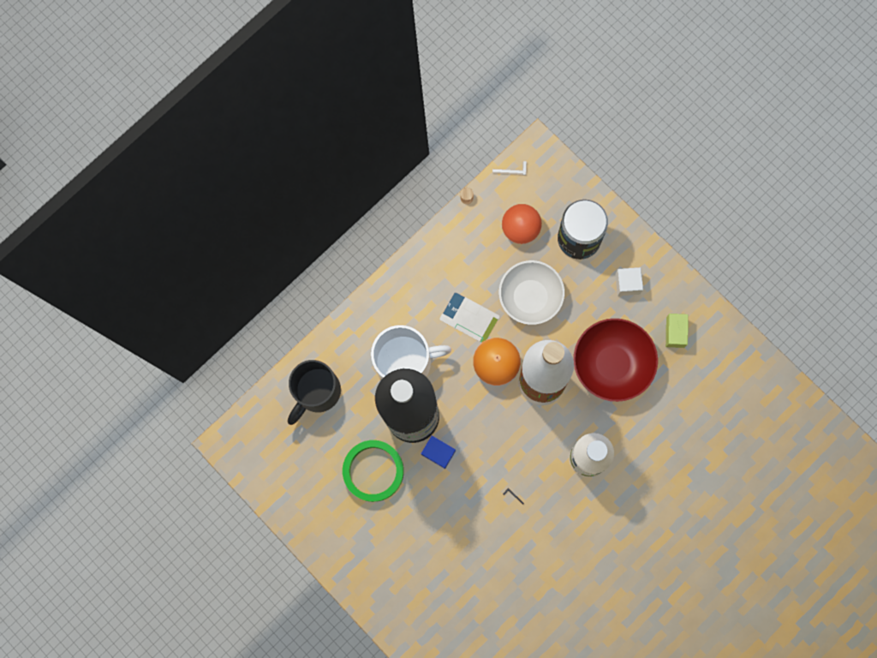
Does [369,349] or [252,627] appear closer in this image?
[369,349]

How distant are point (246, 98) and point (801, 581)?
1.180m

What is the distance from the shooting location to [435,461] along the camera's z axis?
1932 mm

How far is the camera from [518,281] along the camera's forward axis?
2.006 meters

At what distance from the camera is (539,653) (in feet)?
6.235

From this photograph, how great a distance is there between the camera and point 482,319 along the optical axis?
78.82 inches

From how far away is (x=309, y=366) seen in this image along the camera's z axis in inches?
76.90

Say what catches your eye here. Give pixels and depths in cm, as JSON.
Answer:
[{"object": "can", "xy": [582, 229], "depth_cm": 191.3}]

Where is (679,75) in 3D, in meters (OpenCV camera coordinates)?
(0.604, -0.634, 3.010)

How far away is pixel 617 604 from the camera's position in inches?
75.23

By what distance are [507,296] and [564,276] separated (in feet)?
0.343

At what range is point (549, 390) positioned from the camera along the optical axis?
5.877 feet

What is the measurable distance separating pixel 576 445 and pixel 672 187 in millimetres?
1275

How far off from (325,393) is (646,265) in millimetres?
577

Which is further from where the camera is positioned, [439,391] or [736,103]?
[736,103]

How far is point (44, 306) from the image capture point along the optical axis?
9.667 ft

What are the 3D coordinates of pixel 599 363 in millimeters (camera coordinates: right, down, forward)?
(266, 57, 1979)

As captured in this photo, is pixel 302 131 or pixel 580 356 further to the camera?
pixel 302 131
